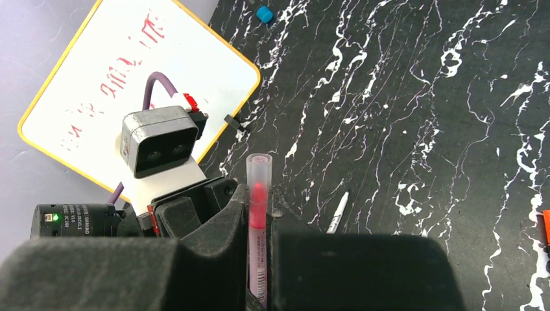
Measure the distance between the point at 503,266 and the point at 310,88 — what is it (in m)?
0.346

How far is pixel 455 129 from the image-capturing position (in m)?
0.343

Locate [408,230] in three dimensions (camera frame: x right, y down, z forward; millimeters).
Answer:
(159, 86, 335)

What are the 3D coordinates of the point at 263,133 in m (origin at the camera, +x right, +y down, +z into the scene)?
(-0.021, -0.045, 0.500)

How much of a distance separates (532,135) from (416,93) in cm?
13.4

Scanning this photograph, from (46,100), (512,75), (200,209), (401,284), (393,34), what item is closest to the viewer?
(401,284)

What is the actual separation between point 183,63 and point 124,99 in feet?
0.391

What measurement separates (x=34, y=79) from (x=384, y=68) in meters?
0.616

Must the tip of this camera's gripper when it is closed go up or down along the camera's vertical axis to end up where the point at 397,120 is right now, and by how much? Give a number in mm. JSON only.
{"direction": "up", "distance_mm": 69}

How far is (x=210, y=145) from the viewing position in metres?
0.526

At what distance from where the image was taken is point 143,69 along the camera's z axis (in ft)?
1.548

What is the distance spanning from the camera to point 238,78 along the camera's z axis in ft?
1.637

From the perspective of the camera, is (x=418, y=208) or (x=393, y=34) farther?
(x=393, y=34)

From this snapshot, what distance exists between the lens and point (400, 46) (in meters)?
0.416

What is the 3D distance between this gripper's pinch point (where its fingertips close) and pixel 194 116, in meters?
0.090

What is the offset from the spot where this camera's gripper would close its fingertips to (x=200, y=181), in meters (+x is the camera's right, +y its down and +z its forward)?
(-0.051, 0.000, 0.070)

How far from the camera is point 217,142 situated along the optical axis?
0.555 m

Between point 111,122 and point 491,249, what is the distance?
0.571 meters

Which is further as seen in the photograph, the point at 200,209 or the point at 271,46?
the point at 271,46

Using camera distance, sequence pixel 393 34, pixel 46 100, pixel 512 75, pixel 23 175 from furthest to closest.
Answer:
pixel 23 175, pixel 46 100, pixel 393 34, pixel 512 75

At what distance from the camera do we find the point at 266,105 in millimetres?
519

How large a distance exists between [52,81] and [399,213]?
0.563 metres

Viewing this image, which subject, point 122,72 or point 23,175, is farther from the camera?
point 23,175

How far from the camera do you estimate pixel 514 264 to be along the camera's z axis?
0.909 feet

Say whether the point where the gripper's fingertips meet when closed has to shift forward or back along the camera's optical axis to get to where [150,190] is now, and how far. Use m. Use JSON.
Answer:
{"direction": "forward", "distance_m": 0.043}

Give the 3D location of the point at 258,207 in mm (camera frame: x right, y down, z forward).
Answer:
(-8, 23, 131)

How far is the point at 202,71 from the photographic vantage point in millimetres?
487
